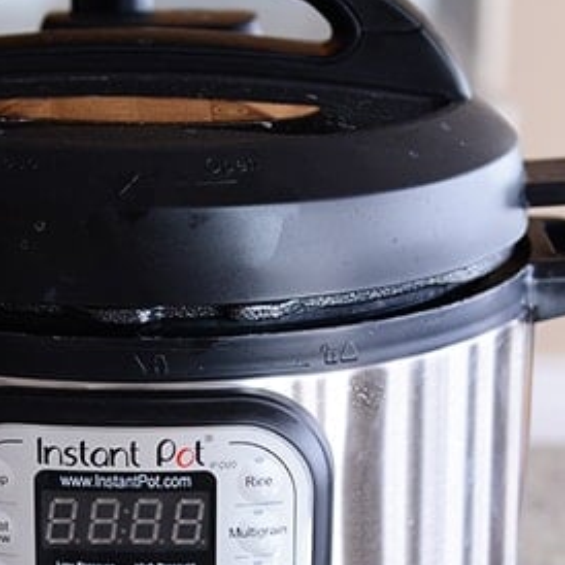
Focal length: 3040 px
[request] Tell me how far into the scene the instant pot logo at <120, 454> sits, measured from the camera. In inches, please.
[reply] 37.8
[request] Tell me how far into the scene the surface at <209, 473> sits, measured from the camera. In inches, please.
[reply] 37.9
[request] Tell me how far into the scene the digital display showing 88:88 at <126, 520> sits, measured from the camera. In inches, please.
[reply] 38.2
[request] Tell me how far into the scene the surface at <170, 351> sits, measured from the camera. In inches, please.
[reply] 37.5
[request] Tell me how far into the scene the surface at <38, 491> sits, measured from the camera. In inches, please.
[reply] 38.1
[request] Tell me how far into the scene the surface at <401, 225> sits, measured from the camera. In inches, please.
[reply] 38.1
